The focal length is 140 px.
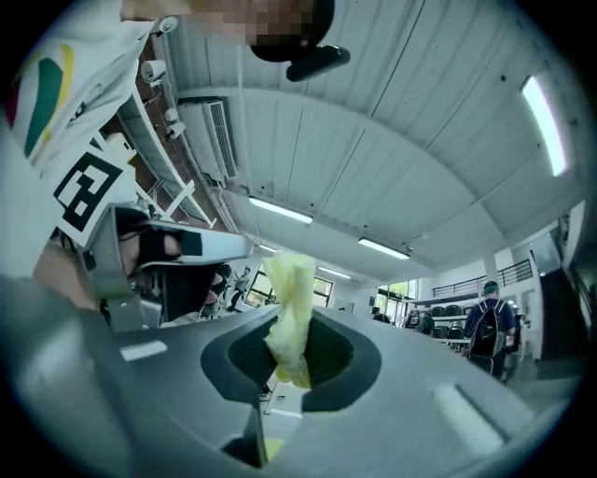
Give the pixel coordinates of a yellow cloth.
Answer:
[291,308]

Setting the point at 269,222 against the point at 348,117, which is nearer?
the point at 348,117

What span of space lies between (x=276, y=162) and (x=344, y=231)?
1.80 m

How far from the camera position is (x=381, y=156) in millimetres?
1407

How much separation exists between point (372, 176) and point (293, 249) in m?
3.18

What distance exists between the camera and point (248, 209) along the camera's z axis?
315.9 centimetres

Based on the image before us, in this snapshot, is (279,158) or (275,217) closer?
(279,158)

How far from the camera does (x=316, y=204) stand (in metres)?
2.48

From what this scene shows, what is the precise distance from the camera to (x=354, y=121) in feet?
3.49

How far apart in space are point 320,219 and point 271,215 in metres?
1.08

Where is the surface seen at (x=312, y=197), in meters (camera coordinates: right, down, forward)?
(0.271, -0.644, 2.350)

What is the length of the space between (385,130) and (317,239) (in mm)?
2681

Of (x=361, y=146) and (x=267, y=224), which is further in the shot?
(x=267, y=224)

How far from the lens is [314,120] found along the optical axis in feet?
4.25

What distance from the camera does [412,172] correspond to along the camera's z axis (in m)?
1.40

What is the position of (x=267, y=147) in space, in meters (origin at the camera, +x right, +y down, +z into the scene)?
(-0.399, -1.203, 1.742)

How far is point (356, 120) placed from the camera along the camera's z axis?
3.479 ft

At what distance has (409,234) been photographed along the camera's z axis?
2.37 metres
